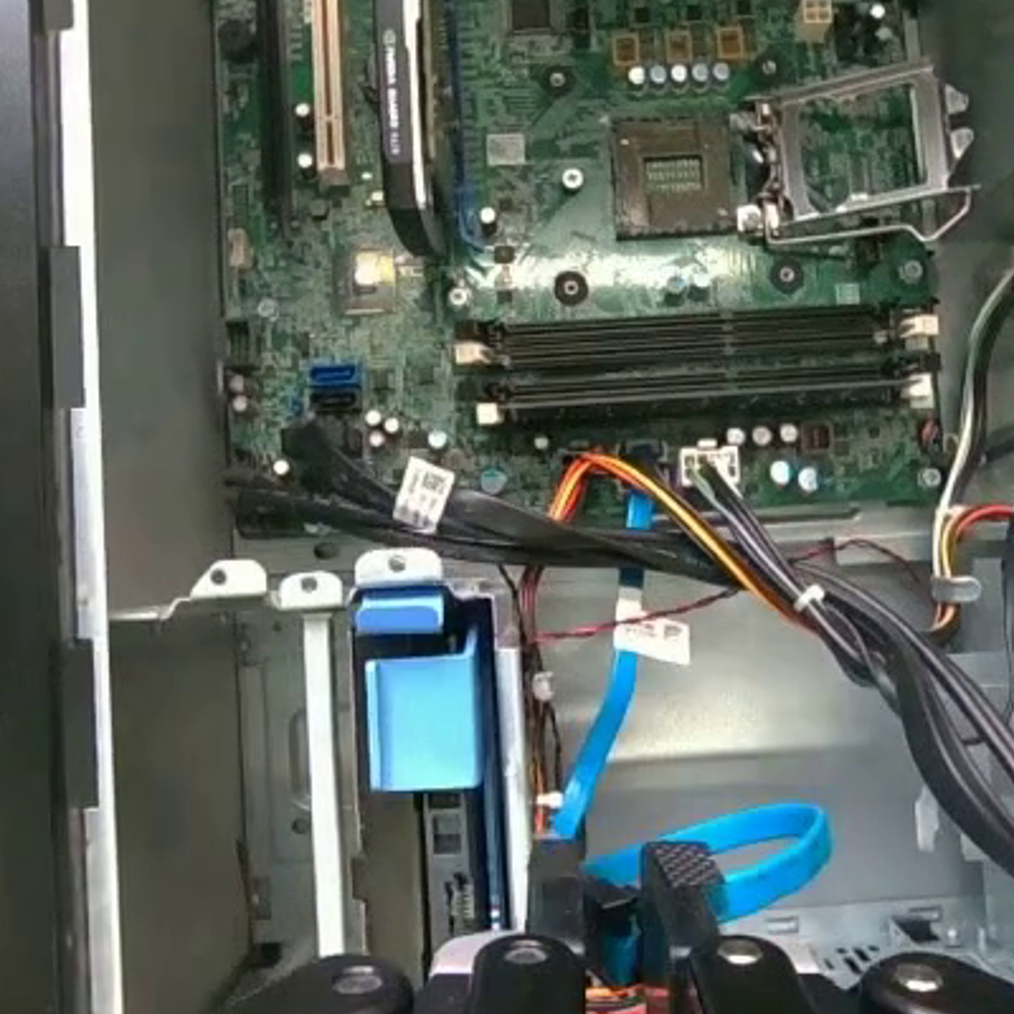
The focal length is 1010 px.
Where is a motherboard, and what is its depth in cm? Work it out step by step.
Pixel: (586, 171)
Endpoints: (221, 196), (954, 196)
Size in the image = 954 − 221 = 733 px
Physical size ≈ 24.7 cm
Depth = focal length × physical size / size in the image = 1010 × 24.7 / 733 = 34.0 cm
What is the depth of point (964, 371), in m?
0.346
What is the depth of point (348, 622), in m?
0.208
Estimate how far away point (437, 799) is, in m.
0.204
